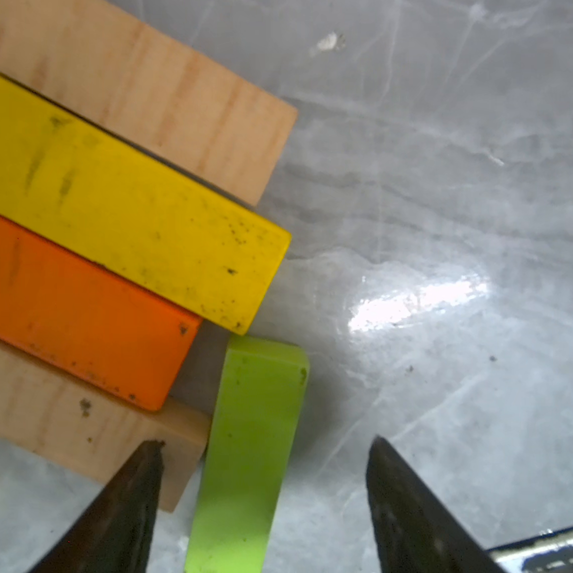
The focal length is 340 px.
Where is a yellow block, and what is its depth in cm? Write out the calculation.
Location: (23, 157)
Endpoints: (70, 249), (125, 144)
Size in pixels = √((125 − 70)² + (249 − 144)²) = 119 px
True size ≈ 2.9 cm
Distance from the camera = focal length × true size / size in pixels = 340 × 2.9 / 119 = 8.3 cm
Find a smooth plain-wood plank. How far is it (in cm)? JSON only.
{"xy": [56, 39], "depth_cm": 7.9}
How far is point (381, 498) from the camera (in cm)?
8.5
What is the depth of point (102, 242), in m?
0.087
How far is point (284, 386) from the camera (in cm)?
9.2
